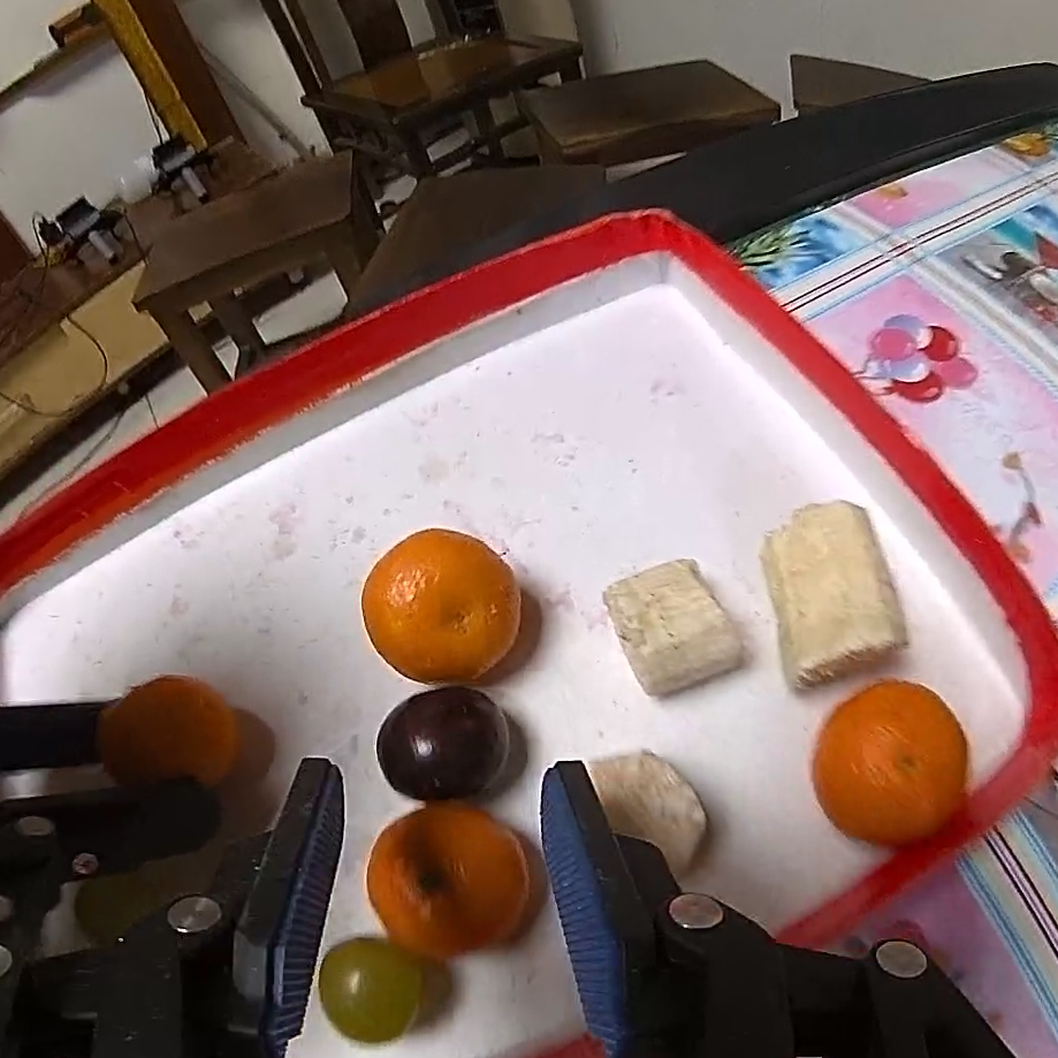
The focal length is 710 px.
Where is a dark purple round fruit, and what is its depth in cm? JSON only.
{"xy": [446, 738], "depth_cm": 15.0}
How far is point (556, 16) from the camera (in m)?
1.333
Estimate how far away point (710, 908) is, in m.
0.076
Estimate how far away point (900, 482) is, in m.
0.157
